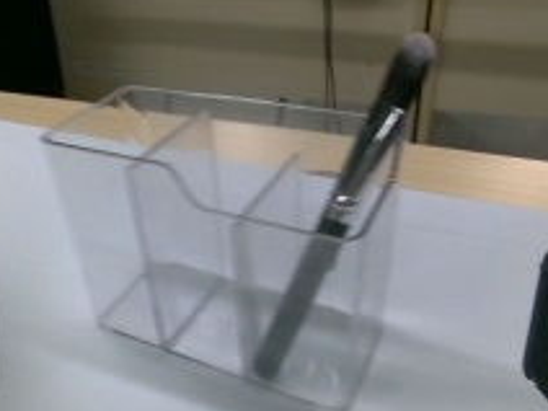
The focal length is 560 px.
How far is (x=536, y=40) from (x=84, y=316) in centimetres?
130.7

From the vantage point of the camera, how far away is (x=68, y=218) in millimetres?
229

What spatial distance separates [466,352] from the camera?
0.248m

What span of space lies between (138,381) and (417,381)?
0.384ft

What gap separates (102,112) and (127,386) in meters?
0.120

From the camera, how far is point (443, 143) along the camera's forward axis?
1514mm

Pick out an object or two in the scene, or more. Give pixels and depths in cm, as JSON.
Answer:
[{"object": "box", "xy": [177, 244], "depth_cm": 20.6}]

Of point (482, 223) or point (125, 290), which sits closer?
point (125, 290)

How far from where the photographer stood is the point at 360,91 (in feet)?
4.894

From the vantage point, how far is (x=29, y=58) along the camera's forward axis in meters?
1.290

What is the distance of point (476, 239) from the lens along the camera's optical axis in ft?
1.039

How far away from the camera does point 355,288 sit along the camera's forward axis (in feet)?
0.617

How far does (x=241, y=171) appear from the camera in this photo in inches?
10.00

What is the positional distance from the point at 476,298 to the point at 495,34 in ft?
3.956

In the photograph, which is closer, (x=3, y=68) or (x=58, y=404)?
(x=58, y=404)

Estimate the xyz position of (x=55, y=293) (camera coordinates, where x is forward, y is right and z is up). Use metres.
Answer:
(0.285, -0.116, -0.047)

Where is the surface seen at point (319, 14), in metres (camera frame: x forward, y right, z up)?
(1.413, 0.104, 0.465)

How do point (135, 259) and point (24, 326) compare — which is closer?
point (135, 259)
